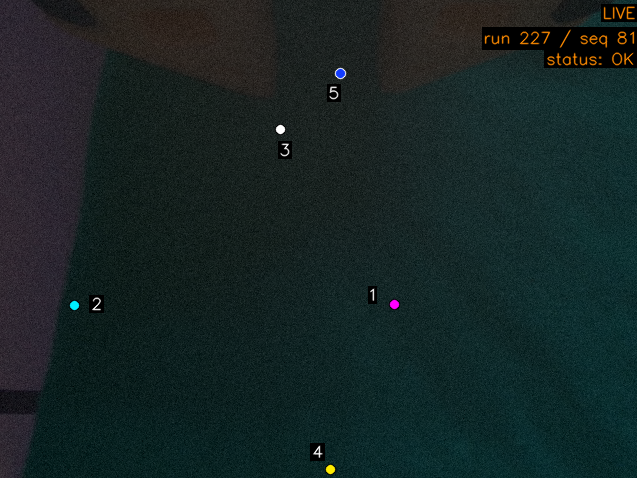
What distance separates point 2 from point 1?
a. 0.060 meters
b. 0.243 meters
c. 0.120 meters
a. 0.060 meters
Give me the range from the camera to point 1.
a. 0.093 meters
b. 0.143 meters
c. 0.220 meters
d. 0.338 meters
a. 0.093 meters
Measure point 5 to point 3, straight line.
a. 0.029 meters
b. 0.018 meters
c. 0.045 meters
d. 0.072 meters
b. 0.018 meters
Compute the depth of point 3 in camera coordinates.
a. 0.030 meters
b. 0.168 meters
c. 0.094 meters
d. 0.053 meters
c. 0.094 meters
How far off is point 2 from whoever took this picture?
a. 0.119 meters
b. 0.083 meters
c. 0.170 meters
b. 0.083 meters
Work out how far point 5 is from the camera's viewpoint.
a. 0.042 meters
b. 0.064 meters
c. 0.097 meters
c. 0.097 meters
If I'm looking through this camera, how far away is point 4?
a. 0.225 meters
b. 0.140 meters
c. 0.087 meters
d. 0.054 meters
c. 0.087 meters
